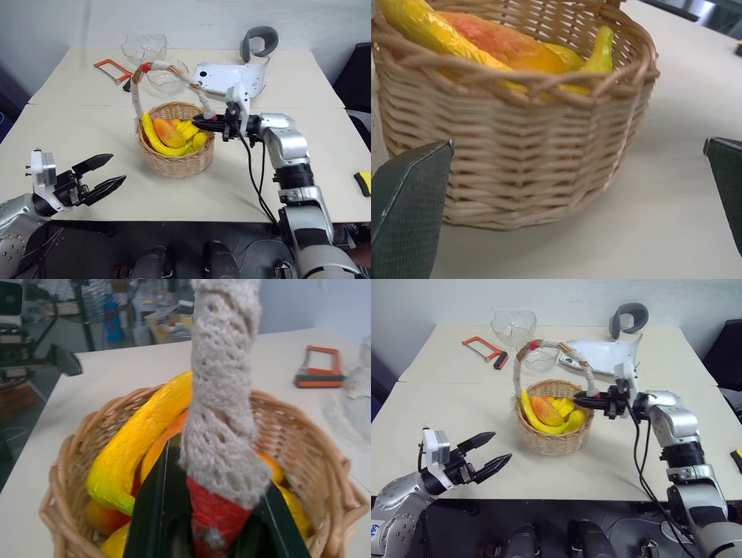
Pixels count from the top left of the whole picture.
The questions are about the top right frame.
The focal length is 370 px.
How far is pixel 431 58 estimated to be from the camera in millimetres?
171

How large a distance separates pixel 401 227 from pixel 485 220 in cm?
16.0

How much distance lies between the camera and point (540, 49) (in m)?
0.27

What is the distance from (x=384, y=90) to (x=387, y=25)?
33mm

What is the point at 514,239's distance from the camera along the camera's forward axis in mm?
225

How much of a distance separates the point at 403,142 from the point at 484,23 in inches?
4.40

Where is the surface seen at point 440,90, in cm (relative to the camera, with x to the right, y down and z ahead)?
(-5.5, -2.3, 17.4)

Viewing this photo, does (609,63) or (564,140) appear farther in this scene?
(609,63)

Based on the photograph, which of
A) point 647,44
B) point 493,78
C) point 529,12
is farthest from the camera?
point 529,12

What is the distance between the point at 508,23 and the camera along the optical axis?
0.34m

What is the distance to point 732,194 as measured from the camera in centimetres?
9.1

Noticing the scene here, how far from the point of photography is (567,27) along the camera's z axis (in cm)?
32.3

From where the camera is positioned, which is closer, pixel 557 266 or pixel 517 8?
pixel 557 266

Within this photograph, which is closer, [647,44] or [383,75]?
[383,75]

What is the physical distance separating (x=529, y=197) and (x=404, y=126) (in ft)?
0.27

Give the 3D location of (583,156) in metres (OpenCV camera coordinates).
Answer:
(0.015, 0.009, 0.214)

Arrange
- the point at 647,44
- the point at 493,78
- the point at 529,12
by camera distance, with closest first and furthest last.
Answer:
the point at 493,78, the point at 647,44, the point at 529,12

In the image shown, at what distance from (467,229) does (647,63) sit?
14.7cm

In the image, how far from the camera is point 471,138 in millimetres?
187

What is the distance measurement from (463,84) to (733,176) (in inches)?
4.86

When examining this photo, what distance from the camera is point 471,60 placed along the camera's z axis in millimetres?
186

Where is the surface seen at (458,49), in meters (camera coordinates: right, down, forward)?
(-0.050, -0.046, 0.186)

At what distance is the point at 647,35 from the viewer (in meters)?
0.26
